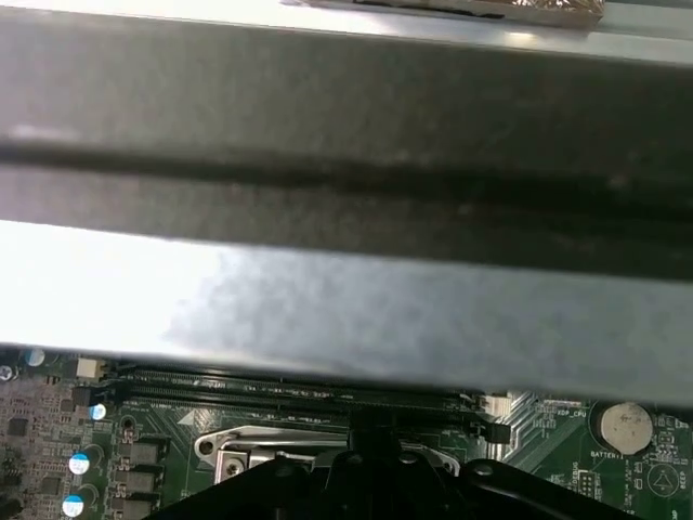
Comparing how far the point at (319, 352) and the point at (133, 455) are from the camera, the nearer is the point at (319, 352).
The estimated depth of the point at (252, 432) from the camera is 16.5 cm.
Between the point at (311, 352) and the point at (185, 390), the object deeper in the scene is the point at (185, 390).
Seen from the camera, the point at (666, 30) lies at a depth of 21.0 cm.
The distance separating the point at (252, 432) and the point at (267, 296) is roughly 12.7 cm.
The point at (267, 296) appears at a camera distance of 5.7 cm.
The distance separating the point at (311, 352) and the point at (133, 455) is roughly 14.0 cm.
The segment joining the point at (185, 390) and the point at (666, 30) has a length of 27.8 cm.
